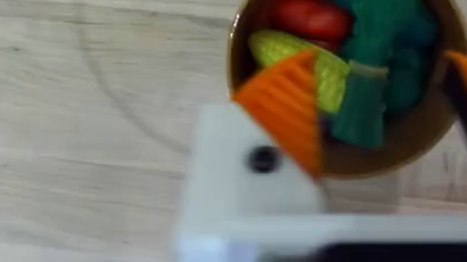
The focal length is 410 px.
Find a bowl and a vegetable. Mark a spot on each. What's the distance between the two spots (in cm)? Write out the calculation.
Bowl: pixel (415, 130), depth ≈ 27.0 cm
Vegetable: pixel (305, 16), depth ≈ 27.5 cm
Gap in the image plane ≈ 10.3 cm
Depth gap = 27.5 - 27.0 = 0.5 cm
Total distance = √(gap in the image plane² + depth gap²) = √(10.3² + 0.5²) = 10.3 cm
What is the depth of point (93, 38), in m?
0.349
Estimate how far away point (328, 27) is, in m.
0.272
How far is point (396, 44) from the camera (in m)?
0.270
